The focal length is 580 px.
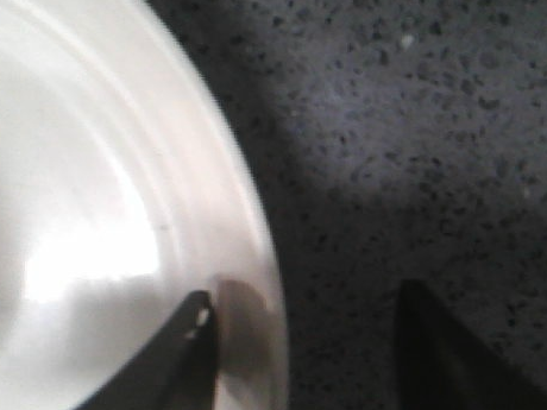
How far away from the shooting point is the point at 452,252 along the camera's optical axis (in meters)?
0.129

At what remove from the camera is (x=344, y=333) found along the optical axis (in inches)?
5.26

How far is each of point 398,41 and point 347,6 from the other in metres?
0.013

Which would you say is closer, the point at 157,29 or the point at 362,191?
the point at 157,29

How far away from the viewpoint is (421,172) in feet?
0.419

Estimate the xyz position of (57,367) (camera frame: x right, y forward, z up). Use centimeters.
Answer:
(-4.9, 13.9, -3.7)

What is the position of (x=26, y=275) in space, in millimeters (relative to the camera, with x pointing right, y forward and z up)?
(-55, 137, -16)

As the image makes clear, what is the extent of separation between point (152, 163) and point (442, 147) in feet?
0.208

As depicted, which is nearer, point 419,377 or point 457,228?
point 419,377

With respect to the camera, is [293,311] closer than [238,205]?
No

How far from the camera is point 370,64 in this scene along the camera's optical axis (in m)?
0.126

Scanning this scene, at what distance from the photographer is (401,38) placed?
124mm

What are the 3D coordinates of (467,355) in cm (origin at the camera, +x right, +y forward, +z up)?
(2.8, 8.5, -2.2)

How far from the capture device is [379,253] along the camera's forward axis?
131mm

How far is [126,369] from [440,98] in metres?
0.083

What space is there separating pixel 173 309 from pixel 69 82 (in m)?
0.055

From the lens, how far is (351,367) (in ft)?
0.441

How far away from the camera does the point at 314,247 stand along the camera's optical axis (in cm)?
13.2

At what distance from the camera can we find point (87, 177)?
0.436 feet

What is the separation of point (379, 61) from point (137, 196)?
0.061 metres
